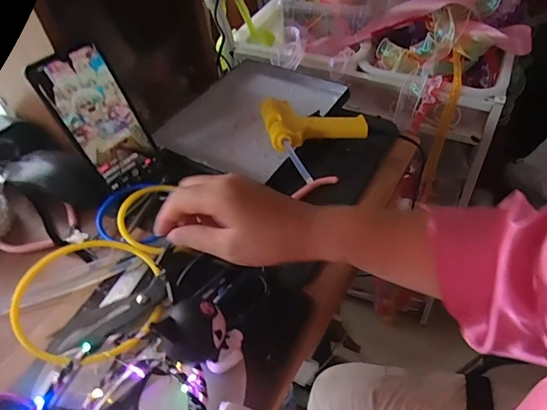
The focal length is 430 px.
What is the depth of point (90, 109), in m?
0.469
